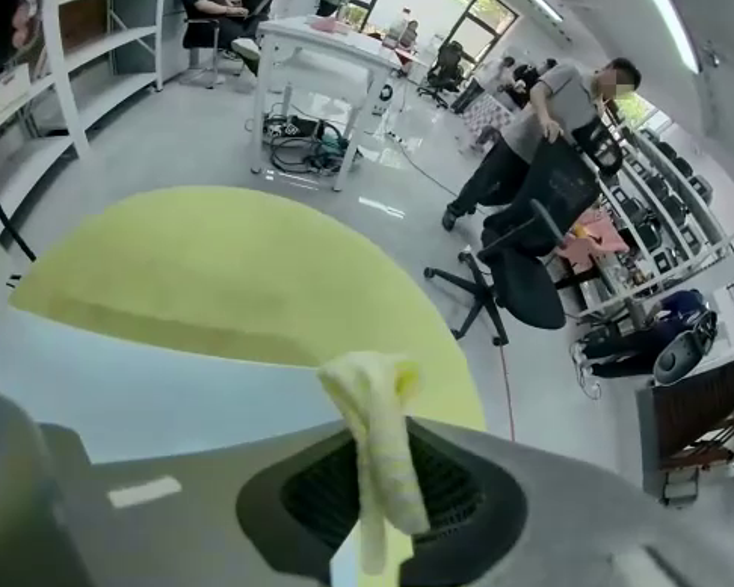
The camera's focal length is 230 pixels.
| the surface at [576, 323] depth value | 75.0 inches |
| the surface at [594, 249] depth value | 64.5 inches |
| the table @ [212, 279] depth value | 7.9 inches |
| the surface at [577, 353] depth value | 65.1 inches |
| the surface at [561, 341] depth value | 64.7 inches |
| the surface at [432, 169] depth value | 79.1 inches |
